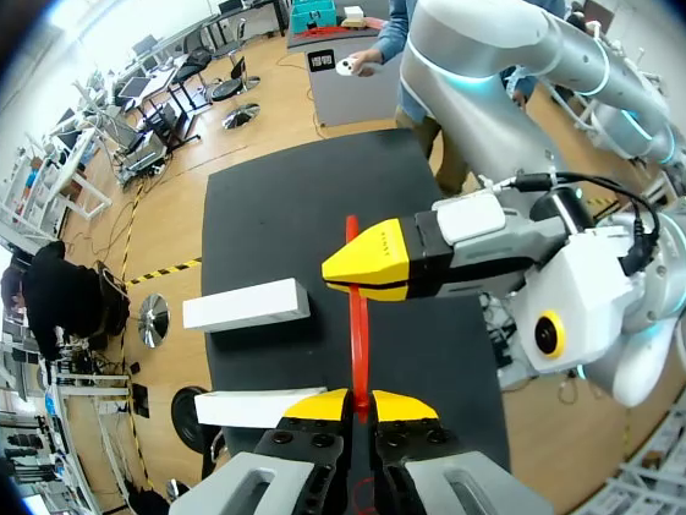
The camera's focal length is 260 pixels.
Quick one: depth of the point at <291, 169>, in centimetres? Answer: 73.9cm
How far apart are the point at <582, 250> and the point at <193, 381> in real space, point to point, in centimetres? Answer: 176.5cm
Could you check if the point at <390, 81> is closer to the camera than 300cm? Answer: yes
